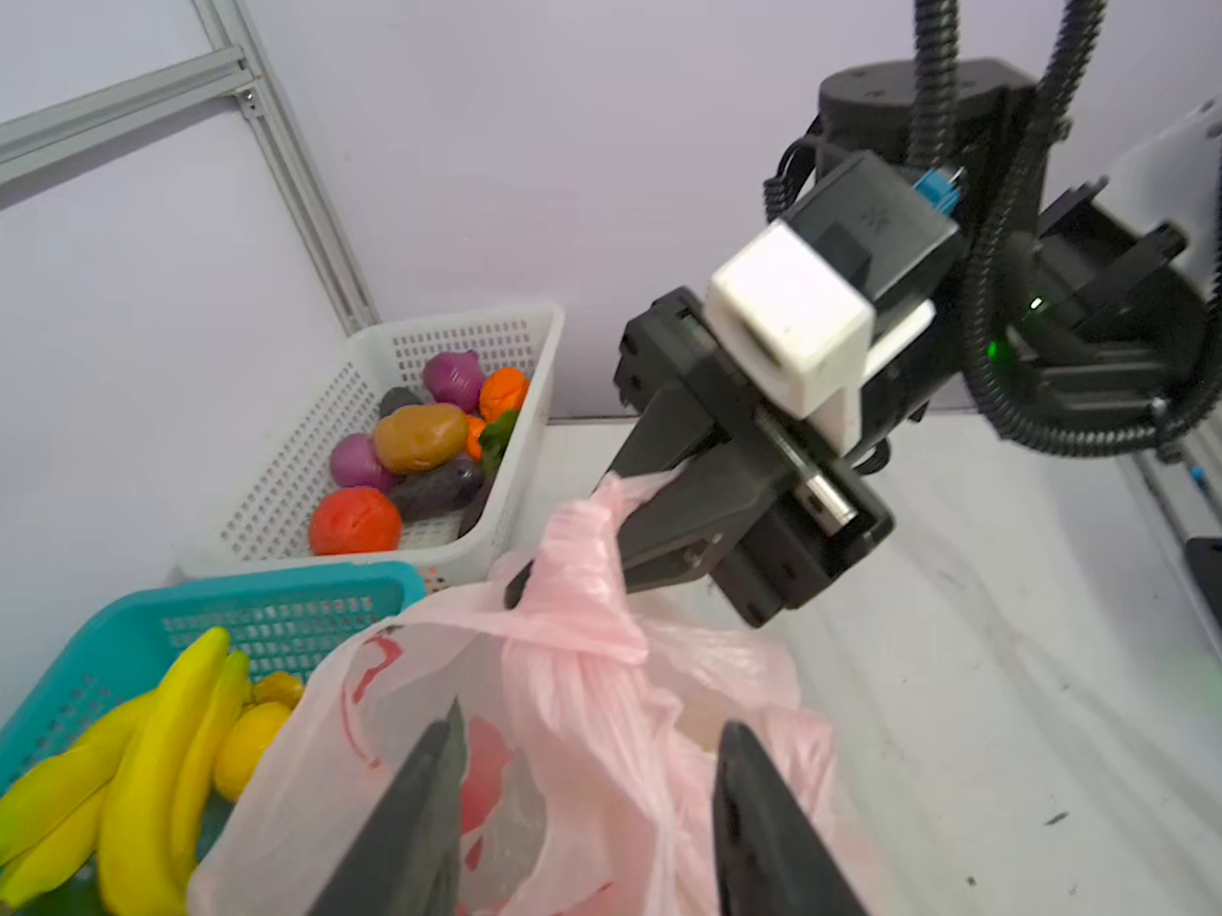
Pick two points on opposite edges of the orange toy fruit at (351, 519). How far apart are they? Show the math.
Physical size: about 7.3 cm
Edge pixels: (308, 522), (399, 517)
Apparent size = sqrt((399 - 308)^2 + (522 - 517)^2) = 91 px
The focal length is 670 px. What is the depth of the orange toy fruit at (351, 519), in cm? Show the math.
Distance = focal length * physical size / apparent size = 670 * 7.3 / 91 = 53.7 cm
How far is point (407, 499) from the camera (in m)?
0.624
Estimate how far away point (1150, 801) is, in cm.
34.8
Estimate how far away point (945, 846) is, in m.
0.353
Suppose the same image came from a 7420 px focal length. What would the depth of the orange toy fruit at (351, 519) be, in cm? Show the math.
Distance = focal length * physical size / apparent size = 7420 * 7.3 / 91 = 595.2 cm
